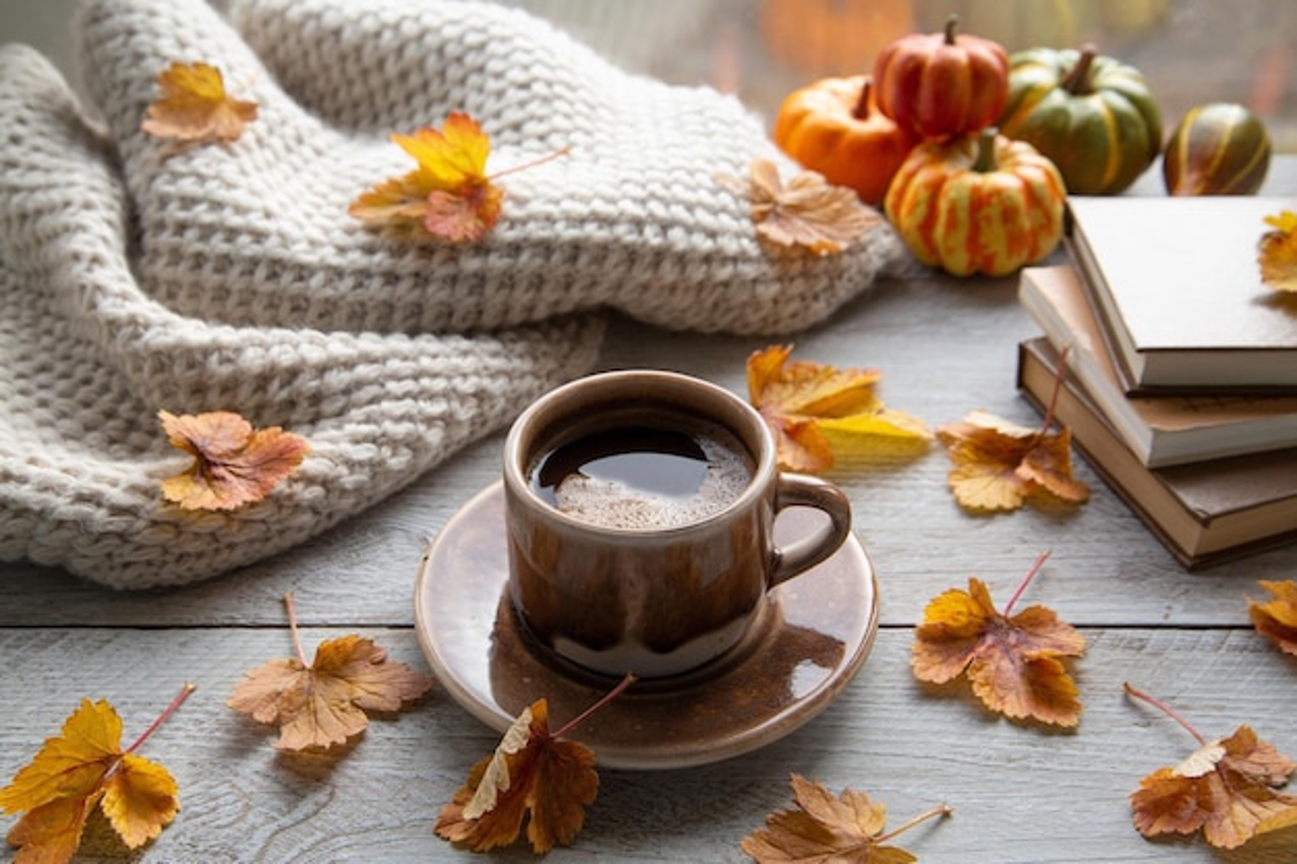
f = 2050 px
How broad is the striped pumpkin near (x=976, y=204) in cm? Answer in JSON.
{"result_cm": 7.5}
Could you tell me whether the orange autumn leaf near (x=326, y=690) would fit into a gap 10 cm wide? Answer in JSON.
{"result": true}
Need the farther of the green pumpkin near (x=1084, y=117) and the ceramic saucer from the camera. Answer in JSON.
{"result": "green pumpkin"}
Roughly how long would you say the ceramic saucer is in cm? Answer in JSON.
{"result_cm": 14.3}
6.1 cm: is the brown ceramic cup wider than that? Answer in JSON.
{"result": true}
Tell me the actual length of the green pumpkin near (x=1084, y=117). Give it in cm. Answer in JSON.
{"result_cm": 8.0}
